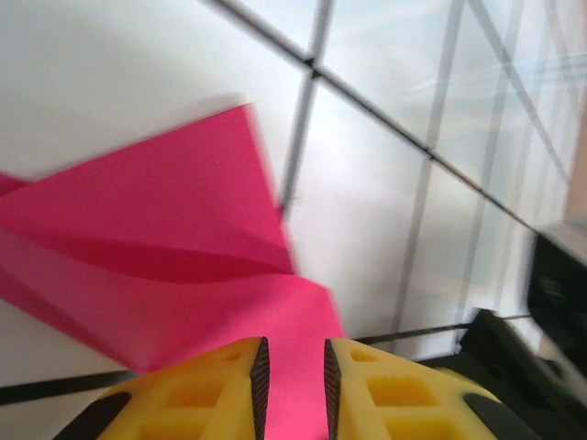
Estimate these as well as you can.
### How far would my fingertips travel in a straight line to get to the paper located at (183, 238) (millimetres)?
I estimate 42 mm.

